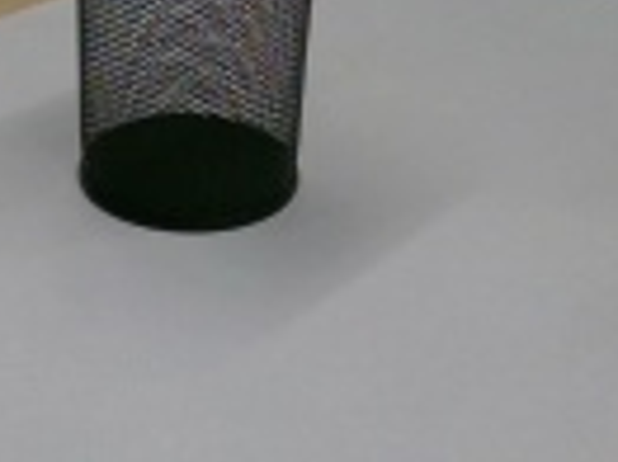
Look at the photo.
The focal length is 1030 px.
Which of these two is further from the camera: the spot at pixel (x=82, y=412), the spot at pixel (x=559, y=167)?
The spot at pixel (x=559, y=167)
What distance separates the spot at pixel (x=87, y=261) from the spot at pixel (x=82, y=412)? Roughly is fine. Don't use digits.
Eight centimetres
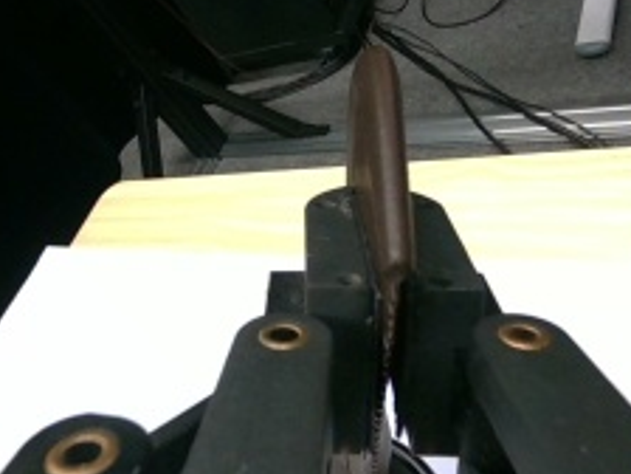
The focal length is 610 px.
Which of these two is further from the camera: the spot at pixel (x=556, y=55), the spot at pixel (x=621, y=303)?
The spot at pixel (x=556, y=55)
What distance separates the spot at pixel (x=443, y=150) from the spot at pixel (x=130, y=320)? Roughly is fine. Don't use digits.
One hundred centimetres
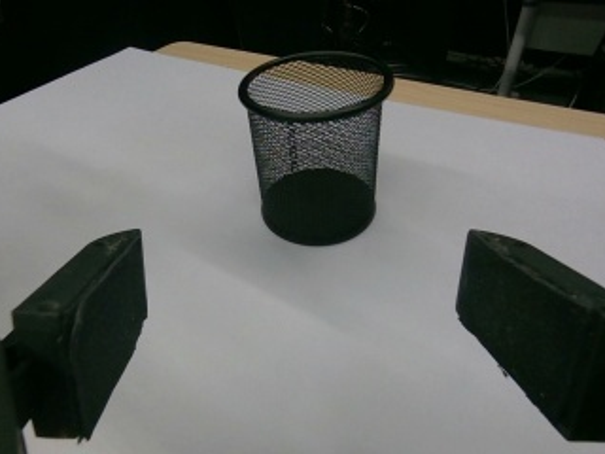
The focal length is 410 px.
Which of these two is further from the camera: the spot at pixel (x=479, y=67), the cup at pixel (x=316, y=150)?
The spot at pixel (x=479, y=67)
What distance separates the spot at pixel (x=167, y=436) from the cup at pixel (x=316, y=150)? Roughly is fine. Don't use digits.
Sixteen centimetres
